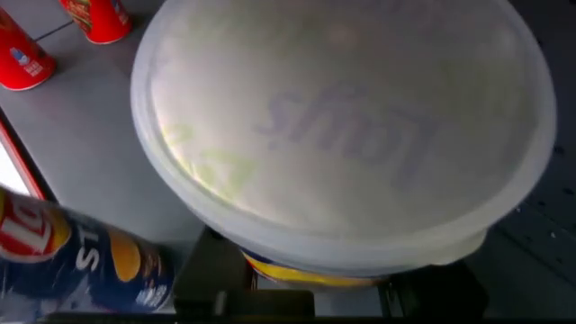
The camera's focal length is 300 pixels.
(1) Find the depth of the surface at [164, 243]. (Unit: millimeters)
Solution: 272 mm
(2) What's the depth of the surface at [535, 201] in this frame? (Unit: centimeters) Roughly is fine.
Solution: 23 cm
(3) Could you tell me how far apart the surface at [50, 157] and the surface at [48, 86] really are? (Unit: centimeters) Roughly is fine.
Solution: 12 cm
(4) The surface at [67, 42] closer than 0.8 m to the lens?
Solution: Yes
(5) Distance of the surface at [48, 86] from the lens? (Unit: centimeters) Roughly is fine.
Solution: 38 cm
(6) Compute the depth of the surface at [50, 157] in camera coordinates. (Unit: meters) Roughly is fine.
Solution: 0.32 m
